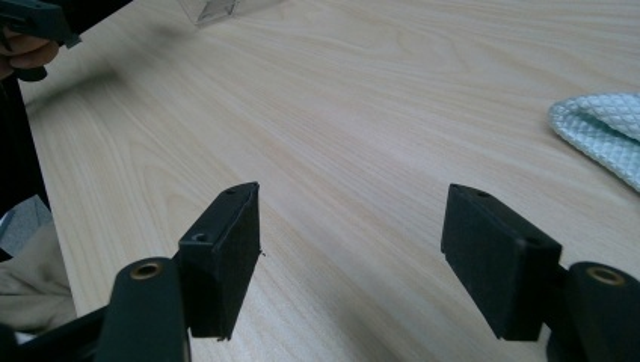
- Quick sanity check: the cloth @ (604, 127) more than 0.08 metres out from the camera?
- Yes.
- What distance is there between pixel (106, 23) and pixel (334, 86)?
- 0.45 metres or so.
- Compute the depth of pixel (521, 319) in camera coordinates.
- Looks like 0.07 metres.
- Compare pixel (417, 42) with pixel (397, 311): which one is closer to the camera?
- That would be pixel (397, 311).
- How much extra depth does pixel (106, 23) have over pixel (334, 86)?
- Roughly 0.27 metres.
